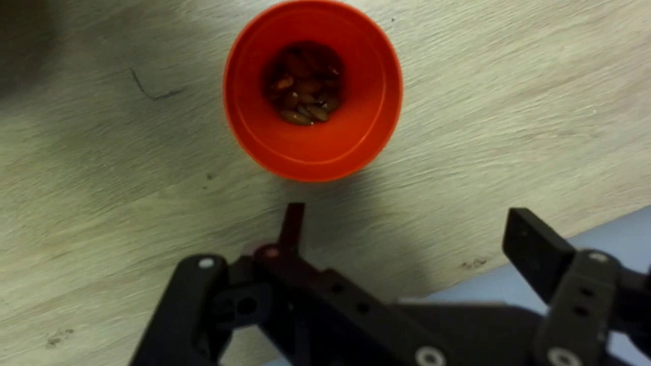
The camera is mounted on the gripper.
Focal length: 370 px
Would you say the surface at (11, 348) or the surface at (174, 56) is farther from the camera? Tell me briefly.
The surface at (11, 348) sits farther back.
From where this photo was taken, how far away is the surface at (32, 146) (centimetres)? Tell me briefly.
Roughly 28.8 centimetres from the viewpoint.
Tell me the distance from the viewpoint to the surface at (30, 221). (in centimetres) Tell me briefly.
Around 30.5 centimetres.
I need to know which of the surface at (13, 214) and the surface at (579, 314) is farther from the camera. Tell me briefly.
It's the surface at (13, 214).
